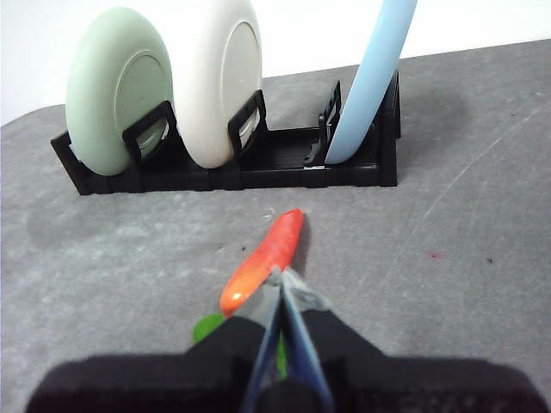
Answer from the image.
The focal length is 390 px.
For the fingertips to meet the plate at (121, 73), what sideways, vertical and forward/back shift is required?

Left 170mm, up 53mm and forward 324mm.

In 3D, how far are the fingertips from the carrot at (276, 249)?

Approximately 164mm.

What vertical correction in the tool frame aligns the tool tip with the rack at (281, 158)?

Down 45mm.

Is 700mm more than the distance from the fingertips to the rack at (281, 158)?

Yes.

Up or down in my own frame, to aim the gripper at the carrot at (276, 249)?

Down.

